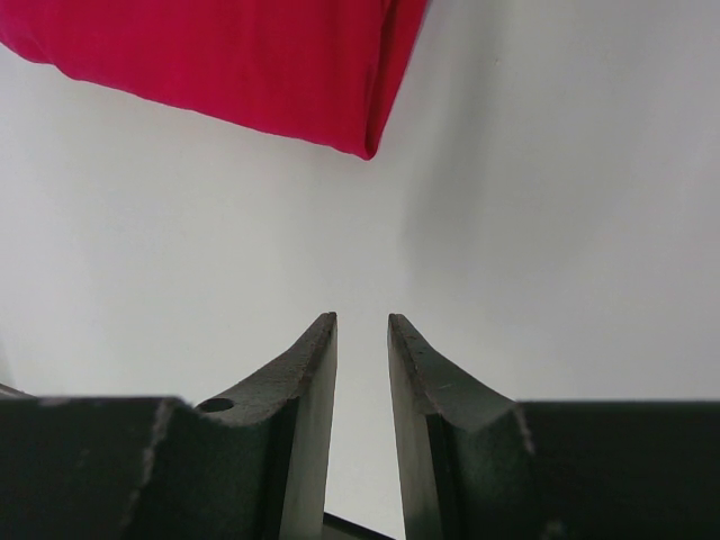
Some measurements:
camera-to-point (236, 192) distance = 23.2cm.
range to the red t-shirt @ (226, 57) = 17.0cm.
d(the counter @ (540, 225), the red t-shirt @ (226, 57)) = 14.4cm.
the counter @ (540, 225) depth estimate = 18.6cm.
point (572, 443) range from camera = 3.3cm.
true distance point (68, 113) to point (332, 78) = 18.3cm.
